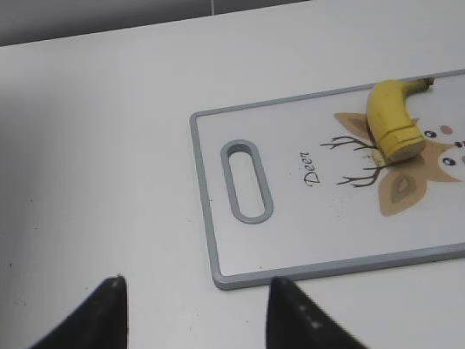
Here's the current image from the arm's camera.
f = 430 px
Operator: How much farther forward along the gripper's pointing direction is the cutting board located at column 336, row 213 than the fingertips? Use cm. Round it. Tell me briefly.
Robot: Looks like 26cm.
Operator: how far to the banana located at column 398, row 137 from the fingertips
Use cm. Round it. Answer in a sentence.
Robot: It's 35cm.
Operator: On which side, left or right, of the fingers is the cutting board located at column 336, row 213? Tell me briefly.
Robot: Right, that's it.
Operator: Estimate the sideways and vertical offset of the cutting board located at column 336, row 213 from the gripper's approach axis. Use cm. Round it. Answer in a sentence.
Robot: Move the gripper 13cm to the right and 8cm down.
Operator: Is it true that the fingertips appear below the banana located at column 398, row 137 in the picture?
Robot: Yes.
